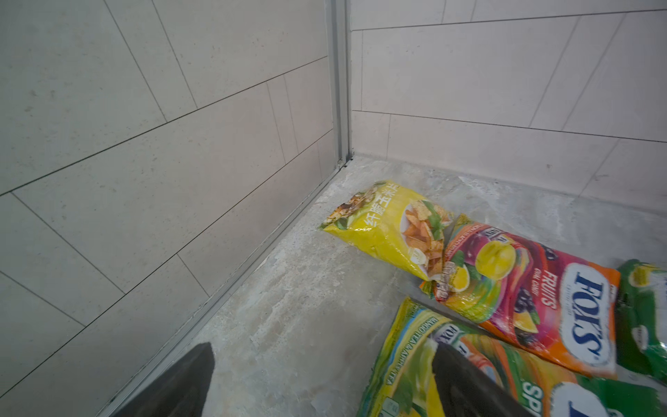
The gripper must shift which way to line up with the bag located at (387, 220), left or right? Tell me briefly.
It's right for the bag located at (387, 220).
Looking through the gripper camera, what's the vertical distance between the gripper's aim line and the green packet located at (552, 391)? Tell me briefly.
Should be 8.1 cm down.
Please estimate how far the bag located at (387, 220) lies ahead of the gripper tips along its pointing axis. Tell me briefly.
Around 17.4 cm to go.
Tell me the sideways offset of the green packet located at (552, 391) relative to the end effector. Tell me briefly.
About 15.5 cm to the right, I think.
